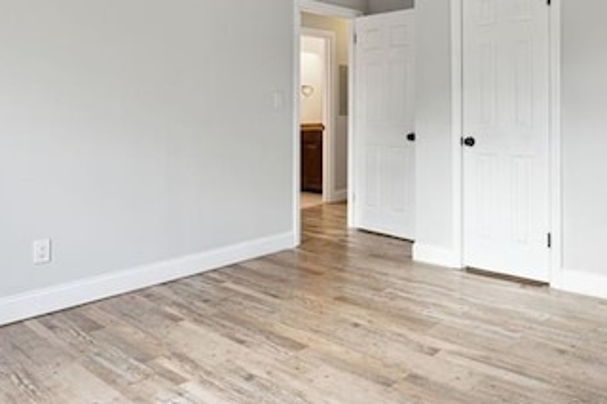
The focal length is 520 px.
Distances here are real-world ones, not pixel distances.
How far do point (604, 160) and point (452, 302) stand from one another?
1294 millimetres

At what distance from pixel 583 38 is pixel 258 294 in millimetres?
2643

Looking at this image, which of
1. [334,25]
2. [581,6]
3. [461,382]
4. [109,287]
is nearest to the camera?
[461,382]

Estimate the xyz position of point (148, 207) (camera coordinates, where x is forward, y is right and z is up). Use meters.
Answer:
(3.72, -1.03, -0.01)

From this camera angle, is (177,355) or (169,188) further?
(169,188)

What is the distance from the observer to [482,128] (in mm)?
3678

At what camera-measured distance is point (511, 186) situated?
358 cm

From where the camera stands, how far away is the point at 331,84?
6.45 meters

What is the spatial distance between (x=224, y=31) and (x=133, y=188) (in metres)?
1.35

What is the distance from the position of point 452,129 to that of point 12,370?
9.84 ft

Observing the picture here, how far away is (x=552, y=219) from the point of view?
133 inches

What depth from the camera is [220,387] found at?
7.94 ft

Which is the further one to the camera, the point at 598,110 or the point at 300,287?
the point at 300,287

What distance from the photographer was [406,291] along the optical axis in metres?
3.51

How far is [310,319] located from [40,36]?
7.37 ft

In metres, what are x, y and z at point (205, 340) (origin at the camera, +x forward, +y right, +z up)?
(2.90, -0.48, -0.69)

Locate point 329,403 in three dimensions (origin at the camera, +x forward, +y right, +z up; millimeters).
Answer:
(2252, 118, -790)

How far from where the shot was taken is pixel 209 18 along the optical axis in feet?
12.5

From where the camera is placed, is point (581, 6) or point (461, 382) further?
point (581, 6)

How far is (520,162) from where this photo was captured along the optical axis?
11.5 feet

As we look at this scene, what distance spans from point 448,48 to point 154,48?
6.97ft

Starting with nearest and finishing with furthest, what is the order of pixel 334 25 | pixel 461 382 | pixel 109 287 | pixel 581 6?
pixel 461 382, pixel 581 6, pixel 109 287, pixel 334 25

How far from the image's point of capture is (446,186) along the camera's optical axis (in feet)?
12.9
